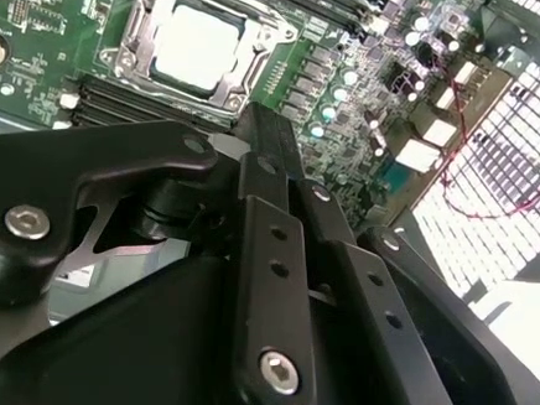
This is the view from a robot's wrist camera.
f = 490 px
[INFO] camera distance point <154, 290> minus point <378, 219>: -26.6 centimetres
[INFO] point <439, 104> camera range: 30.5 centimetres
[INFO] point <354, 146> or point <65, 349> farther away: point <354, 146>
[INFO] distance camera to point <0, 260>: 6.5 centimetres
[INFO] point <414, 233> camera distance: 31.6 centimetres
